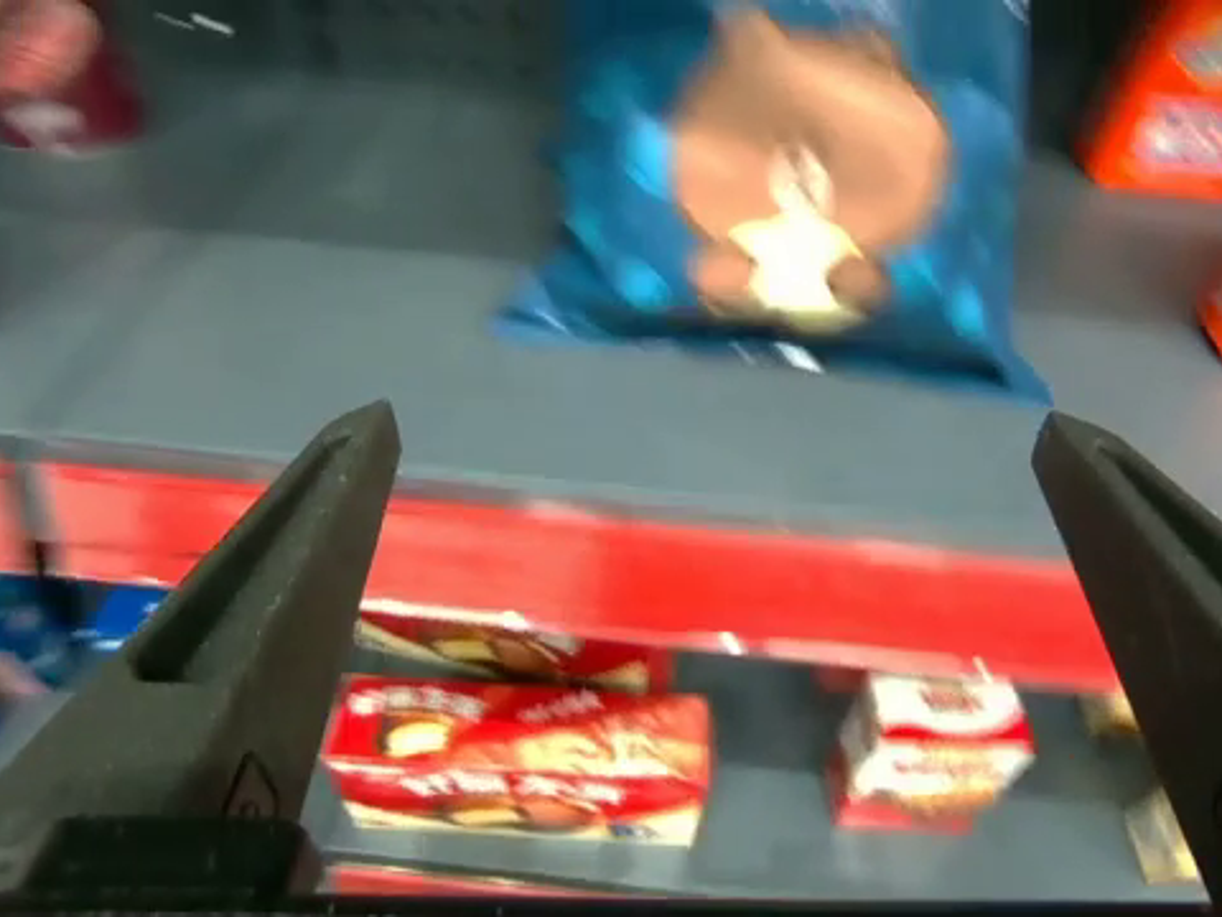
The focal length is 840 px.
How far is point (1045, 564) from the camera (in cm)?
26.3
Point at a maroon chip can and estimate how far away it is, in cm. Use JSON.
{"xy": [36, 59], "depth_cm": 36.6}
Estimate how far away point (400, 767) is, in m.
0.535
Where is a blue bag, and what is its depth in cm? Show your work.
Position in the image: (787, 156)
Endpoints: (562, 141), (1014, 198)
Apparent span = sqrt((1014 - 562)**2 + (198 - 141)**2) = 456 px
True span ~ 16.4 cm
Depth = focal length * true span / apparent span = 840 * 16.4 / 456 = 30.2 cm
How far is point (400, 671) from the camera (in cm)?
60.8
